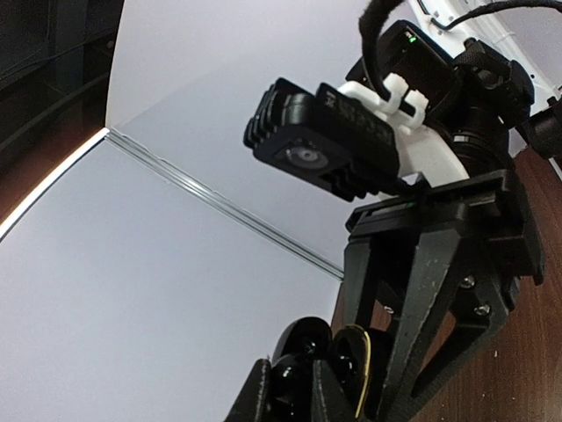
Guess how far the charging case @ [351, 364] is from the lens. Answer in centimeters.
About 9.8 centimeters.
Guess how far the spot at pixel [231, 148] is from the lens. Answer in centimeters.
About 77.9 centimeters.
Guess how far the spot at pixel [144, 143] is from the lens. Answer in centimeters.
About 87.3 centimeters.
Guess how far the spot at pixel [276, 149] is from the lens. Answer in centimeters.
About 10.1 centimeters.
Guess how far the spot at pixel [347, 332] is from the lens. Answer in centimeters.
About 10.5 centimeters.
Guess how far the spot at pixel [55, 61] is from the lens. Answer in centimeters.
About 161.0 centimeters.
